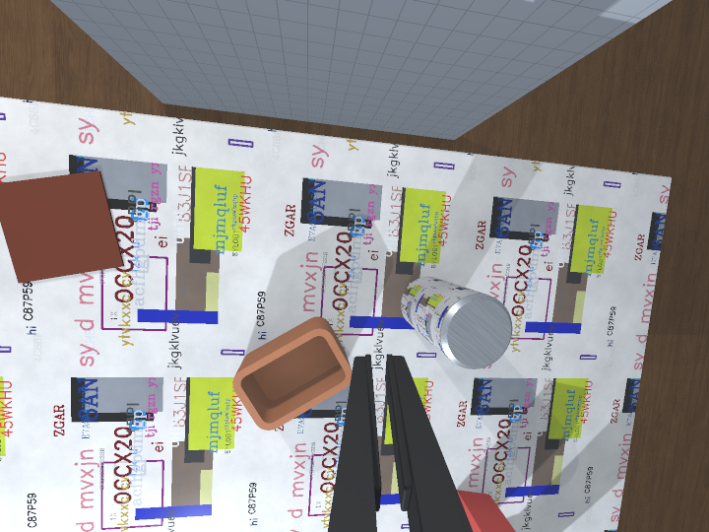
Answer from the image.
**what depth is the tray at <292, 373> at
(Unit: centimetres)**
36.8 cm

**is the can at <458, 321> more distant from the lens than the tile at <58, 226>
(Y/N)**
N

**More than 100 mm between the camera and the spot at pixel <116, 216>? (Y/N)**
Y

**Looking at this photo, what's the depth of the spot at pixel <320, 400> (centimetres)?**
32.9 cm

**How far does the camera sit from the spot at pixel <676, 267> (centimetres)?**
128.8 cm

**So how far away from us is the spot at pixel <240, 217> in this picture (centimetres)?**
34.6 cm

